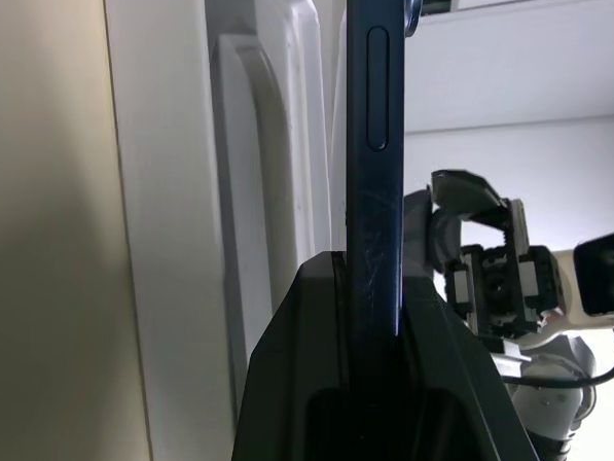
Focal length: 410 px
Query: How far does the camera sit from pixel (x=78, y=248)?
A: 5.7 inches
B: 1.4 inches
C: 3.6 inches
D: 2.2 inches
Result: C
Query: Check which of pixel (x=419, y=358) and pixel (x=199, y=306) is farther from the camera.
A: pixel (x=419, y=358)
B: pixel (x=199, y=306)
Result: B
Query: I need to know which is nearer the camera, pixel (x=171, y=197) or pixel (x=389, y=368).
A: pixel (x=389, y=368)
B: pixel (x=171, y=197)
Result: A
Query: Can you measure pixel (x=171, y=197) to pixel (x=389, y=368)?
A: 2.4 inches
B: 1.2 inches
Result: A
